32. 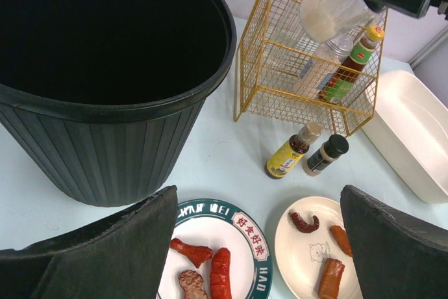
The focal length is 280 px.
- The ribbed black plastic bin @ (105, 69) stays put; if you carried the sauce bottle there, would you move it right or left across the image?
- left
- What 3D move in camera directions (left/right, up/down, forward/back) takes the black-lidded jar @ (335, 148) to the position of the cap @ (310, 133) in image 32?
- 57 mm left, 20 mm up, 74 mm back
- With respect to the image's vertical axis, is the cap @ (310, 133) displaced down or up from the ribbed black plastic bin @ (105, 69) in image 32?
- down
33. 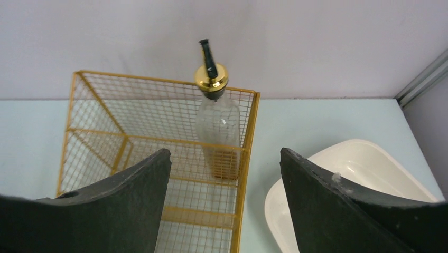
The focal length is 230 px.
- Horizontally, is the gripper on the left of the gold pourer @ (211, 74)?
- nope
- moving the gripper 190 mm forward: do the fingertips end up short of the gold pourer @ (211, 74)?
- nope
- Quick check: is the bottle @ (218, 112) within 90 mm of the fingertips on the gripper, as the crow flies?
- nope
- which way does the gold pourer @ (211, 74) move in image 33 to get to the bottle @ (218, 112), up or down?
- down
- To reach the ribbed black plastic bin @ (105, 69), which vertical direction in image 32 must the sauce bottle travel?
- up
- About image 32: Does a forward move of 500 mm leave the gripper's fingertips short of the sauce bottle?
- nope
